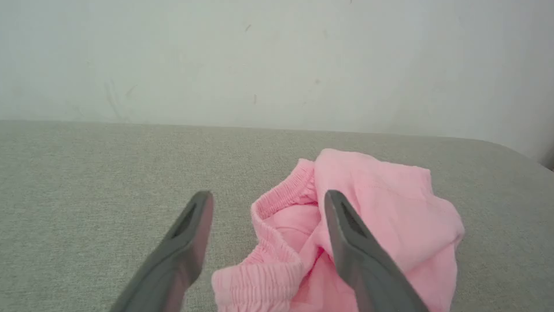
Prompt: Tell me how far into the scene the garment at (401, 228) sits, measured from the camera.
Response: 190 mm.

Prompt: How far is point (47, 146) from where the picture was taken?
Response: 316 mm.

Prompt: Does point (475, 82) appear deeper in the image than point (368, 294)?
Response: Yep.

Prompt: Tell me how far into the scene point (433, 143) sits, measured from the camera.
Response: 522 mm.

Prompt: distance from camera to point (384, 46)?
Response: 594 mm.

